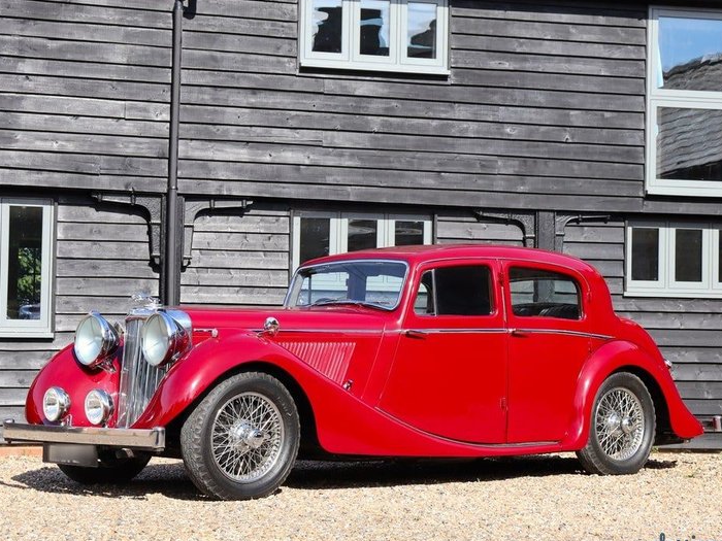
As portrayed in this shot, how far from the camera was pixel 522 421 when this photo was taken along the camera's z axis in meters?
8.80

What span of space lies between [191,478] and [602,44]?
8148 mm

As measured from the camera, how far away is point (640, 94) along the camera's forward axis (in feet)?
44.6

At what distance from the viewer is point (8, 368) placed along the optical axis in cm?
1210

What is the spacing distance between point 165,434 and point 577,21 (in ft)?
26.2

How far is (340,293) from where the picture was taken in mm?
8933

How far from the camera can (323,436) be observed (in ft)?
25.4

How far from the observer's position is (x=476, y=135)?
1316 cm

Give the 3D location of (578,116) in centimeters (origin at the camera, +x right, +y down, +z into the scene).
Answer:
(235, -167, 1342)

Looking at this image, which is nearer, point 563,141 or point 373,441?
point 373,441

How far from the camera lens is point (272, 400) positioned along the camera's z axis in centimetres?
752

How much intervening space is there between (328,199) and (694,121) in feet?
14.2

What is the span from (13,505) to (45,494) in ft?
1.80

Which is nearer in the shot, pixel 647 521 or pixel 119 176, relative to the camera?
pixel 647 521

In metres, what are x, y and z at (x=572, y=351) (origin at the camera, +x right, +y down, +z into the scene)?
(1.56, 0.60, 9.13)

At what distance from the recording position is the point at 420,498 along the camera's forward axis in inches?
298

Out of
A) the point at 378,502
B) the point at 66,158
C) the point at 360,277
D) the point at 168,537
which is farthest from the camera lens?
the point at 66,158

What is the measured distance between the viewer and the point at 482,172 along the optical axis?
13128 millimetres

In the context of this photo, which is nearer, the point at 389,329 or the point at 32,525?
the point at 32,525

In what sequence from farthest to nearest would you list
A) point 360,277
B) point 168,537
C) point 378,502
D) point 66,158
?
point 66,158 > point 360,277 > point 378,502 > point 168,537

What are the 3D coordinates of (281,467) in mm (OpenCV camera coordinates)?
(-482, 1188, 7500)

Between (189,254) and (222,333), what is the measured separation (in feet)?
15.7

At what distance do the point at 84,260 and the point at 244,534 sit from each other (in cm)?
676
